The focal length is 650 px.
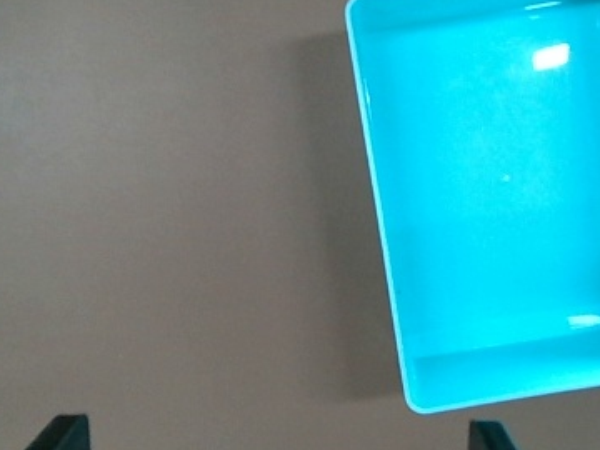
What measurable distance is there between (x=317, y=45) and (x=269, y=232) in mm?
174

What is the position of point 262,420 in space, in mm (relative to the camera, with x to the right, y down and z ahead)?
(-34, 182, 609)

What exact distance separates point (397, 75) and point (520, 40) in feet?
0.373

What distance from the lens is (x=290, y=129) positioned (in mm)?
580

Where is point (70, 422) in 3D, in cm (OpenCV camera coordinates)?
(-5.1, 4.4, 14.8)

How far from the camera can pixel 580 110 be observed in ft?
1.839

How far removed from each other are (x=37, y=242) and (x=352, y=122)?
0.310 metres

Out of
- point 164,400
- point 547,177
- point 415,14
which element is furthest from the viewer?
point 164,400

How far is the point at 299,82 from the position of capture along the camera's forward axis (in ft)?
1.888

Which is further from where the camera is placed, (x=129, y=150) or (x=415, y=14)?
(x=129, y=150)

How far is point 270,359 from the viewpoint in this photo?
0.603m

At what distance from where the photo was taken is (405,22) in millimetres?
553

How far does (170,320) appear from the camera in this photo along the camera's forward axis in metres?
0.605

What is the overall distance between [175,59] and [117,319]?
245 mm

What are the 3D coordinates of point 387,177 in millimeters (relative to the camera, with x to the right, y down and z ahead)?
(79, -43, 579)

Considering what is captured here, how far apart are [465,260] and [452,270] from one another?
1.5cm

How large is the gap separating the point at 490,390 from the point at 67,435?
1.379 ft

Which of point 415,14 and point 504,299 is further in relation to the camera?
point 504,299

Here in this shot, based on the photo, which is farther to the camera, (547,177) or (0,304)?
(0,304)

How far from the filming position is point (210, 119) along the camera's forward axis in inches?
22.99

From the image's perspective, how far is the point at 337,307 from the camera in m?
0.594

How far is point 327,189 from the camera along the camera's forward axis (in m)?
0.583

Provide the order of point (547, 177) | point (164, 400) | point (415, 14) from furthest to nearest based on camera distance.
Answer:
point (164, 400), point (547, 177), point (415, 14)
